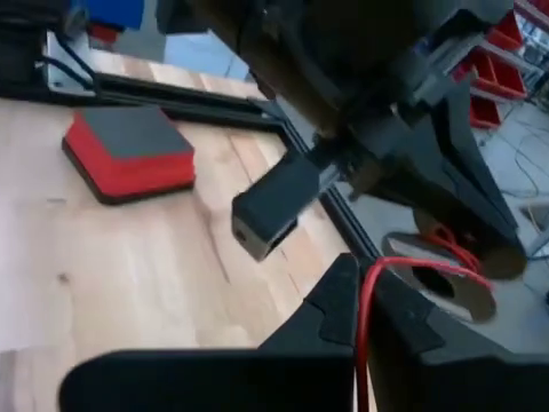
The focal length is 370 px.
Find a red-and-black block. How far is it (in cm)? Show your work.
Pixel: (129, 152)
Endpoints: (68, 157), (192, 154)
Span in pixels = √((192 - 68)² + (157 - 154)²) = 124 px
Actual span ≈ 13.0 cm
Distance from the camera = focal length × actual span / span in pixels = 370 × 13.0 / 124 = 38.8 cm
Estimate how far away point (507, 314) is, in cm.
190.4
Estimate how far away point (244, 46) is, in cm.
17.2
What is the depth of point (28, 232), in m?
0.32
